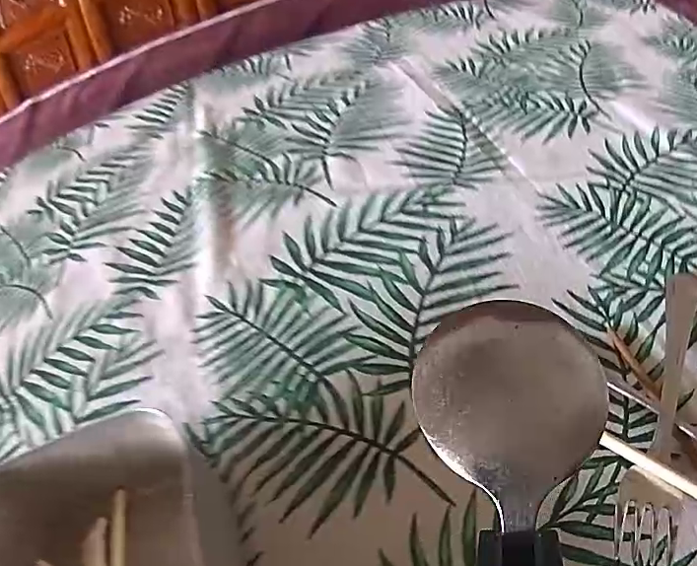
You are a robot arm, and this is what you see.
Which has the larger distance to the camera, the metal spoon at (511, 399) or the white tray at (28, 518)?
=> the white tray
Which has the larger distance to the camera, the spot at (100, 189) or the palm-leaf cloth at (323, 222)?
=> the spot at (100, 189)
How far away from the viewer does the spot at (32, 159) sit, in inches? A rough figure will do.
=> 23 in
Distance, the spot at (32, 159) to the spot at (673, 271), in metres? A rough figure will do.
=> 0.60 m
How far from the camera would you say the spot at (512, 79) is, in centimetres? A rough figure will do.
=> 47 cm
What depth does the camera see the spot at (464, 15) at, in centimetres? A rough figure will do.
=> 58 cm
